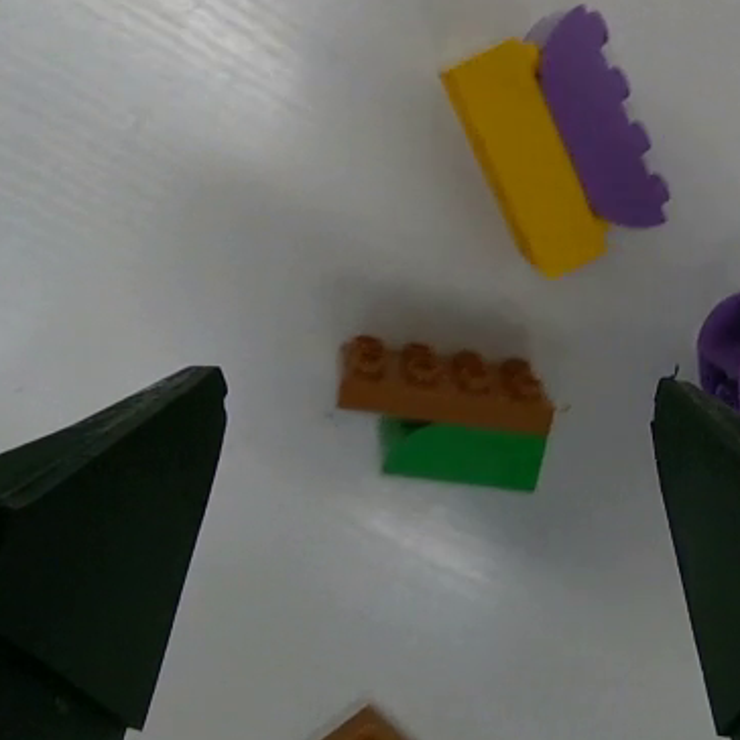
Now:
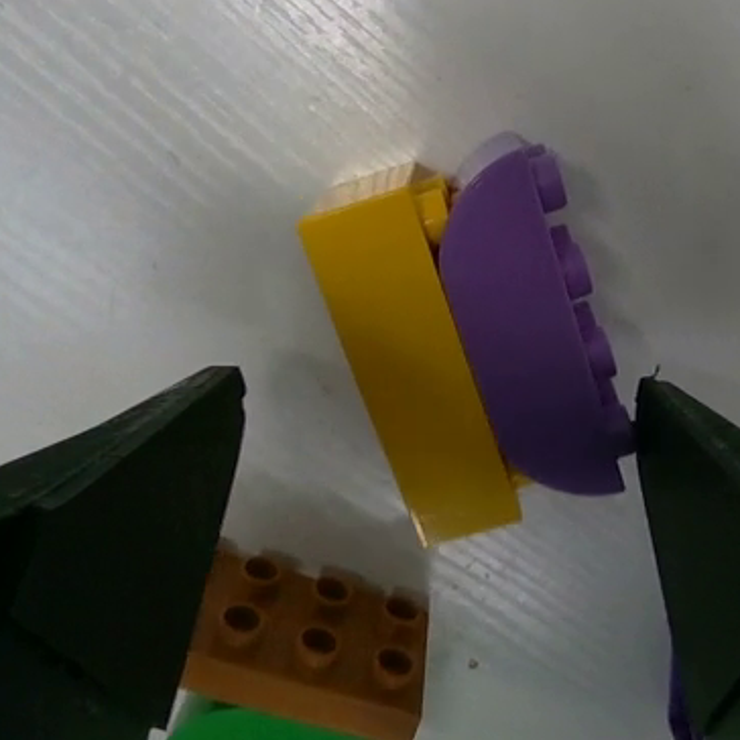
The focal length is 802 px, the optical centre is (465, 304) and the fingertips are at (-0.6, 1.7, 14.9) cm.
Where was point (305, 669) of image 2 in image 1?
[471, 390]
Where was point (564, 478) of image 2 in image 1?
[631, 218]
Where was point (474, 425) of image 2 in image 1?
[573, 192]
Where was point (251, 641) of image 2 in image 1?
[431, 376]
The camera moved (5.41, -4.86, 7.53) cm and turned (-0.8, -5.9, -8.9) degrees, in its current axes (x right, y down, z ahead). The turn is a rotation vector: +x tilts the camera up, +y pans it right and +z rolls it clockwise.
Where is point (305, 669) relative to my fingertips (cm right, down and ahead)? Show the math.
Same point in image 1: (471, 390)
Lens distortion: small
Corrected for the turn = (471, 390) rotated by (0.8, 5.9, 8.9) degrees = (541, 385)
Shift in y = 385 - 669 = -284 px
Pixels from centre = 385 - 304 = 81 px
Depth = (focal length * move down - pixels from centre * move ahead) / shift = (802 * (-4.86) - 81 * 7.53) / (-284) = (-3897.72 - 609.93) / (-284) = -4507.65 / (-284) = 15.9 cm
Right of the camera = (x - centre x) * depth / focal length = (305 - 465) * 15.9 / 802 = -3.2 cm
Down from the camera = (y - centre y) * depth / focal length = (669 - 304) * 15.9 / 802 = 7.2 cm
From the fingertips = (right, down, depth) - fingertips = (-3.2, 7.2, 15.9) - (-0.6, 1.7, 14.9) = (-2.6, 5.5, 1.0) cm
Is that point where the fingertips would close? no
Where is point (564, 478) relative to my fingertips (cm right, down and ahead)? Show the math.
Same point in image 1: (631, 218)
Lens distortion: small
Corrected for the turn = (631, 218) rotated by (0.8, 5.9, 8.9) degrees = (732, 238)
Shift in y = 238 - 478 = -240 px
Pixels from centre = 238 - 304 = -66 px
Depth = (focal length * move down - pixels from centre * move ahead) / shift = (802 * (-4.86) - (-66) * 7.53) / (-240) = (-3897.72 - (-496.98)) / (-240) = -3400.74 / (-240) = 14.2 cm
Right of the camera = (x - centre x) * depth / focal length = (564 - 465) * 14.2 / 802 = 1.8 cm
Down from the camera = (y - centre y) * depth / focal length = (478 - 304) * 14.2 / 802 = 3.1 cm
From the fingertips = (right, down, depth) - fingertips = (1.8, 3.1, 14.2) - (-0.6, 1.7, 14.9) = (2.4, 1.4, -0.7) cm
Is that point where the fingertips would close? maybe
